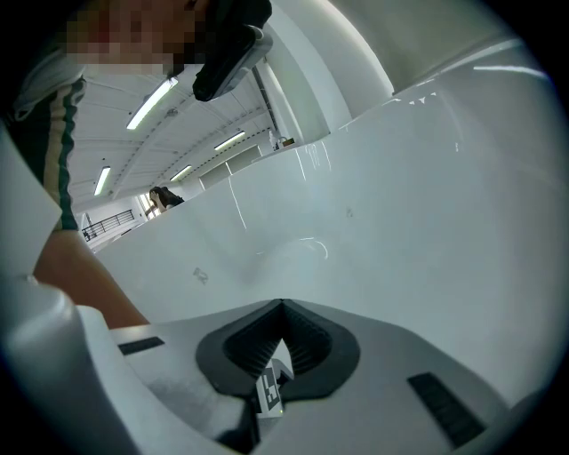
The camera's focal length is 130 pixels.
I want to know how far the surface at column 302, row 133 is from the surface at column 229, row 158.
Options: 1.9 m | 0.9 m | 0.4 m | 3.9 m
3.9 m
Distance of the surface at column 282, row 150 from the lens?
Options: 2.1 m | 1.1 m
1.1 m
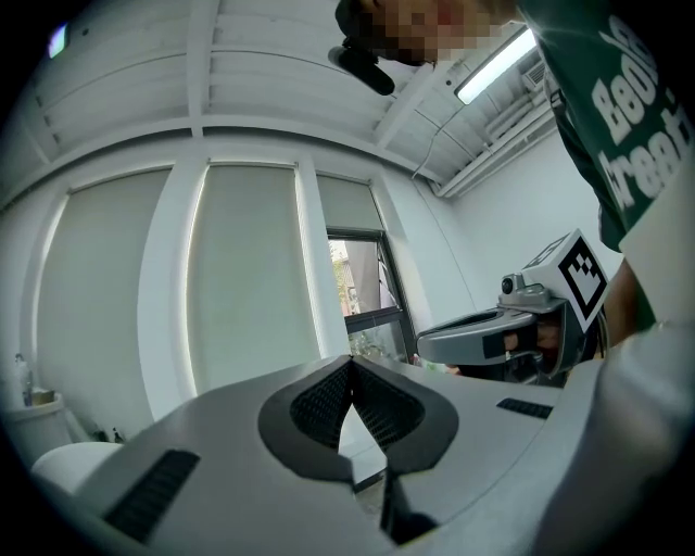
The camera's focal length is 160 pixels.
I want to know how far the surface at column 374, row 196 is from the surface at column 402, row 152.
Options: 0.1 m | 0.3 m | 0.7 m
0.7 m
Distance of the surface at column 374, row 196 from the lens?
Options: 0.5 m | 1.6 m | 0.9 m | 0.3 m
1.6 m
